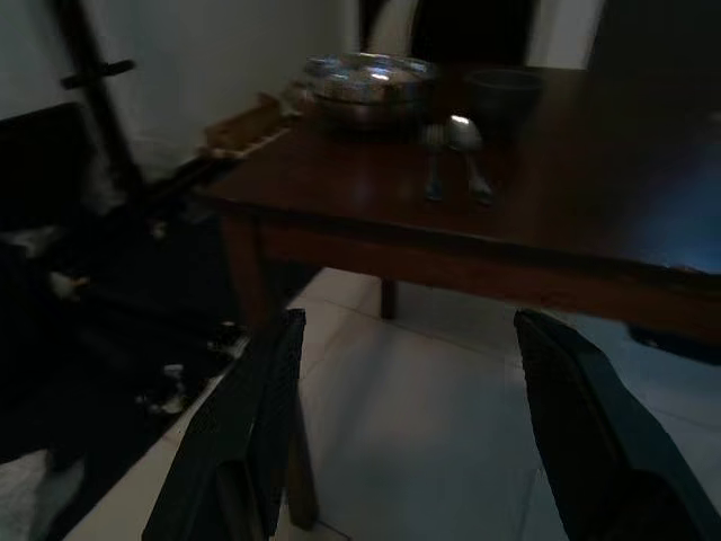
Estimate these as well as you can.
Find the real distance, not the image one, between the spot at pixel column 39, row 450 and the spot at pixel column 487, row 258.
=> Looks like 1.001 metres.
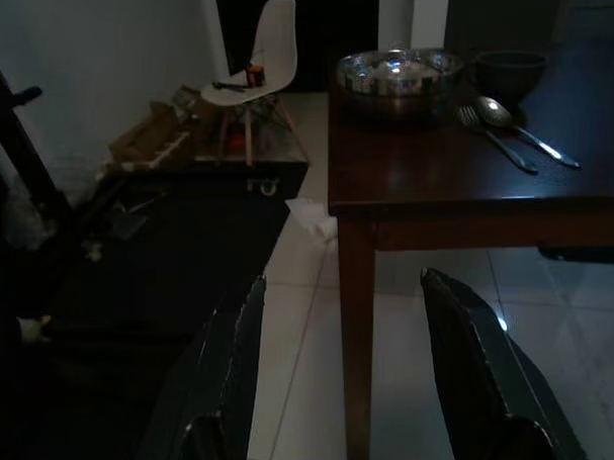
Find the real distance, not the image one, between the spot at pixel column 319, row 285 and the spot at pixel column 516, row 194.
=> Looks like 0.925 metres.
